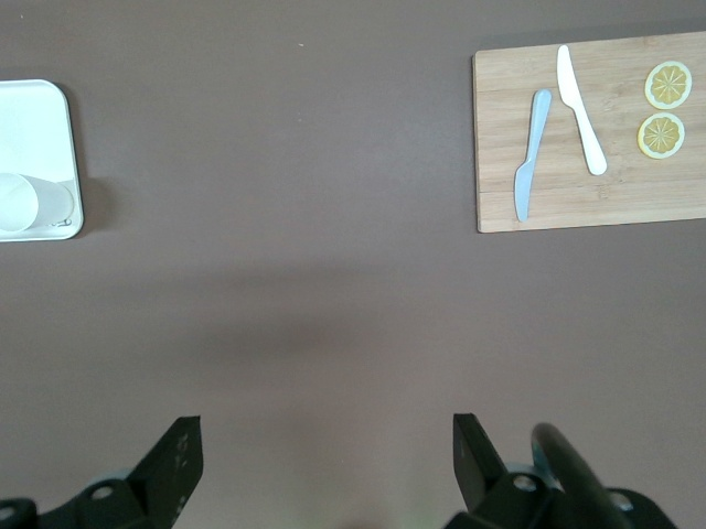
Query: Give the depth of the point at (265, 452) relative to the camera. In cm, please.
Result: 65.7 cm.
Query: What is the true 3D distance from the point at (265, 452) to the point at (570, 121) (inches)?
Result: 25.5 in.
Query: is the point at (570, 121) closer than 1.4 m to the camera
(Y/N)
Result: Y.
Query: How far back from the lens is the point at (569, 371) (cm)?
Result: 62.2 cm.
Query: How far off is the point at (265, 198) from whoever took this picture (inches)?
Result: 23.8 in.
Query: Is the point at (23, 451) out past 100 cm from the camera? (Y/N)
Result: N.
